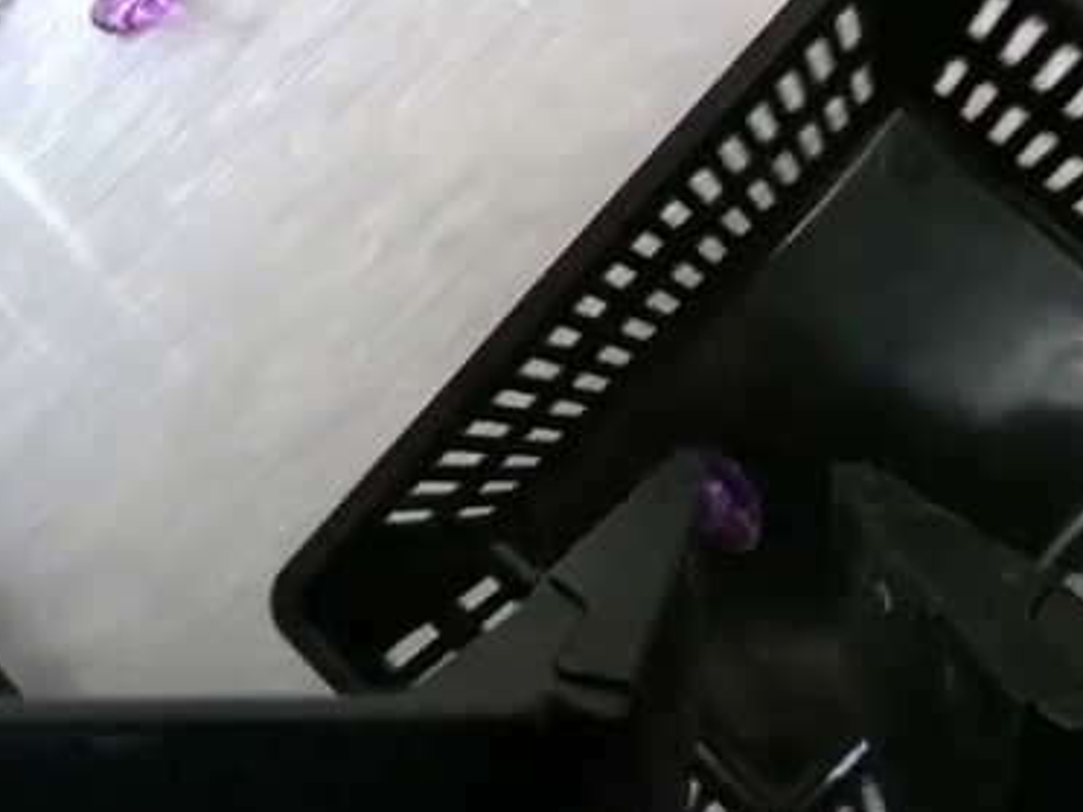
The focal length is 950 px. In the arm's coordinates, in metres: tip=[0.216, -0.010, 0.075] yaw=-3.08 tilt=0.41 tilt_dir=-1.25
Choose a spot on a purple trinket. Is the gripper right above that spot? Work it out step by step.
Purple trinket: pixel (732, 504)
Where the gripper would land: (781, 452)
Gap right in the image ≈ -0.010 m
Gap up in the image ≈ -0.010 m
Image right, in the arm's axes = (cos(yaw), sin(yaw)) = (cos(-3.08), sin(-3.08)) = (-0.998, -0.062)
Image up, in the arm's axes = (-sin(yaw), cos(yaw)) = (0.062, -0.998)
Move = gap right · image right + gap up · image up = -0.010 · (-0.998, -0.062) + (-0.010) · (0.062, -0.998) = (0.009, 0.011) m
Target = tip + move = (0.216, -0.010) + (0.009, 0.011) = (0.225, 0.001) m
Length of the move = √(0.009² + 0.011²) = 0.014 m
Lined up (within 0.02 m)? 0.014 < 0.02, so yes
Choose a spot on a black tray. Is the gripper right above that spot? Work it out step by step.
Black tray: pixel (968, 330)
Where the gripper would land: (781, 452)
Gap right in the image ≈ 0.037 m
Gap up in the image ≈ 0.024 m
Image right, in the arm's axes = (cos(yaw), sin(yaw)) = (cos(-3.08), sin(-3.08)) = (-0.998, -0.062)
Image up, in the arm's axes = (-sin(yaw), cos(yaw)) = (0.062, -0.998)
Move = gap right · image right + gap up · image up = 0.037 · (-0.998, -0.062) + 0.024 · (0.062, -0.998) = (-0.035, -0.026) m
Target = tip + move = (0.216, -0.010) + (-0.035, -0.026) = (0.181, -0.036) m
Length of the move = √((-0.035)² + (-0.026)²) = 0.044 m
Lined up (within 0.02 m)? 0.044 ≥ 0.02, so no
